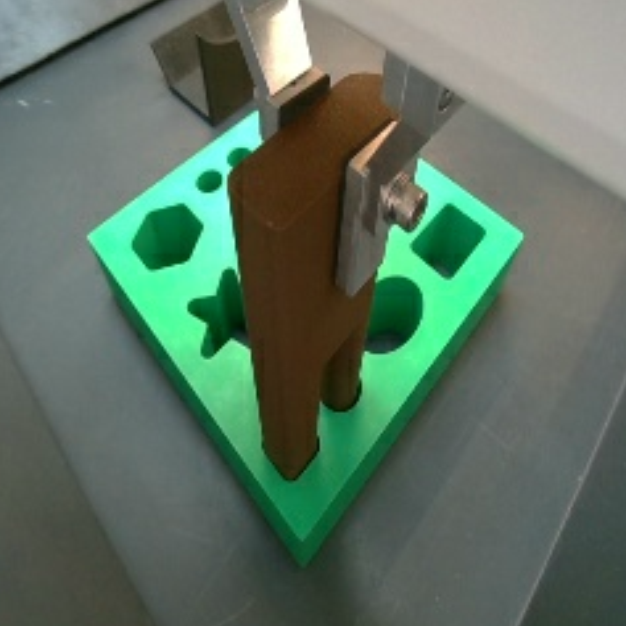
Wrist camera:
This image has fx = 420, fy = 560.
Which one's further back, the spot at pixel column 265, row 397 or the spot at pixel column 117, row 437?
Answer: Farther: the spot at pixel column 117, row 437
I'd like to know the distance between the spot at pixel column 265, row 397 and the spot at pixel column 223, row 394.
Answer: 0.078 m or so.
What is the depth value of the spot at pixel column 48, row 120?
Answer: Close to 0.455 m.
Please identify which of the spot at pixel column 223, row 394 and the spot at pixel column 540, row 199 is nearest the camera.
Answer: The spot at pixel column 223, row 394 is nearer the lens.
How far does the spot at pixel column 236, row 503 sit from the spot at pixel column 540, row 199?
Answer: It comes to 0.354 m.
